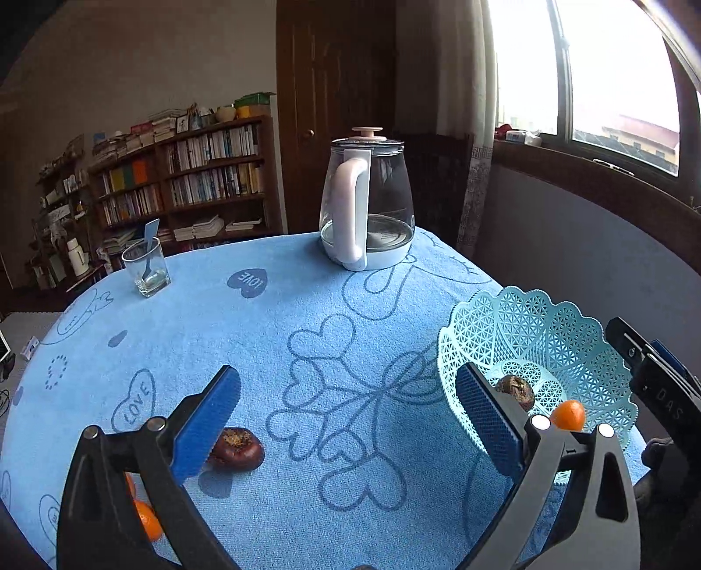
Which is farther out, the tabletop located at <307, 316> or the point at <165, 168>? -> The point at <165, 168>
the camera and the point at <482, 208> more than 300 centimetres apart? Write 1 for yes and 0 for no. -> 0
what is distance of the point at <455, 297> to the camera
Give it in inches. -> Roughly 13 inches
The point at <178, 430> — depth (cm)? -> Roughly 6 centimetres
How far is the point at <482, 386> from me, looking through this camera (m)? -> Roughly 0.09 metres
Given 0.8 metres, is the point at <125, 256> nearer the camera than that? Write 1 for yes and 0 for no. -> 1
